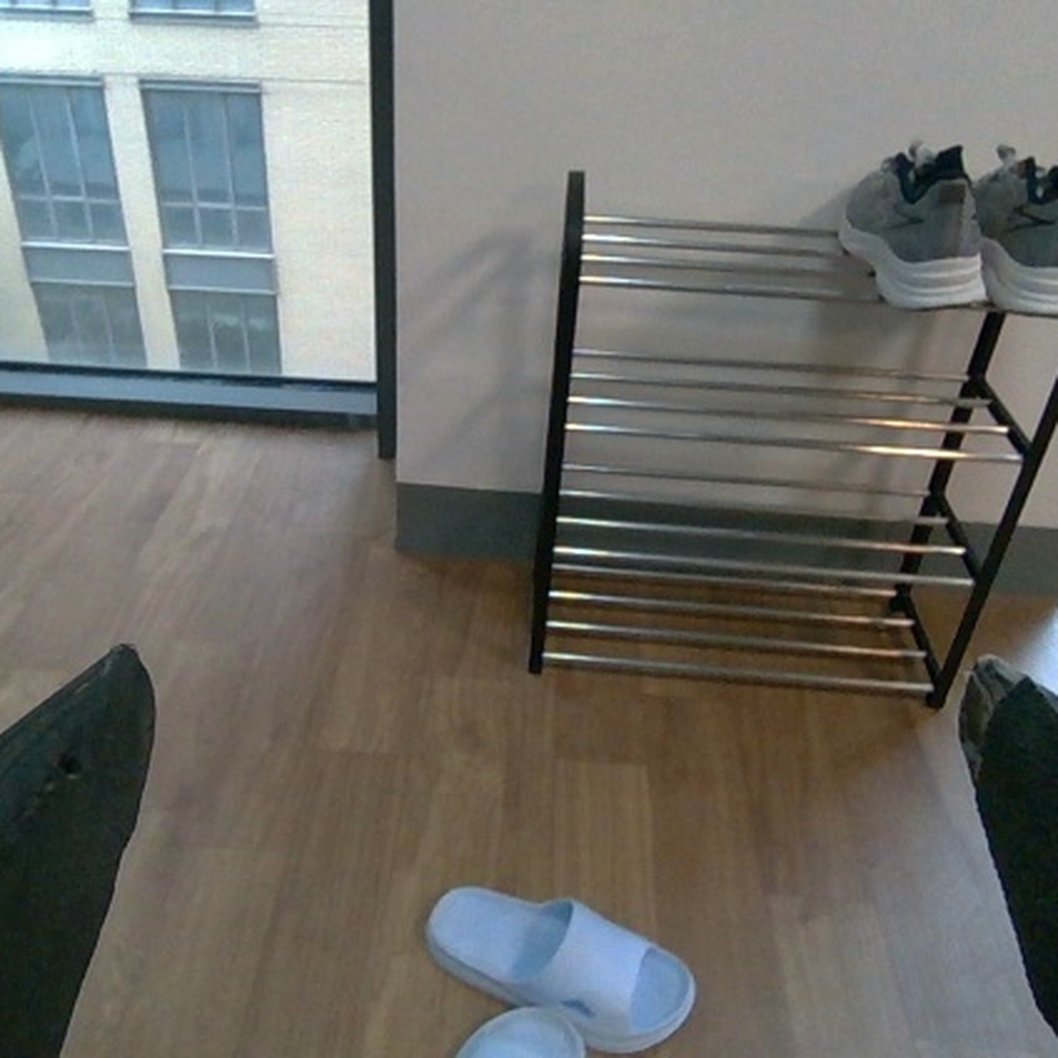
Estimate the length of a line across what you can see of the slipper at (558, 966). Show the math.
True size ≈ 8.1 cm
Opposite edges: (540, 1003), (588, 907)
Size in the image = √((588 - 540)² + (1003 - 907)²) = 107 px
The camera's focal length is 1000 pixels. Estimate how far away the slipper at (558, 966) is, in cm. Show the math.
Distance from the camera = focal length · true size / size in the image = 1000 · 8.1 / 107 = 75.7 cm
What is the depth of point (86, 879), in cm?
8.6
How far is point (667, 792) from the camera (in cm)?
97.0
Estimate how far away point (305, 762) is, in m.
0.990
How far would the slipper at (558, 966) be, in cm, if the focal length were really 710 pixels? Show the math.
Distance from the camera = focal length · true size / size in the image = 710 · 8.1 / 107 = 53.7 cm
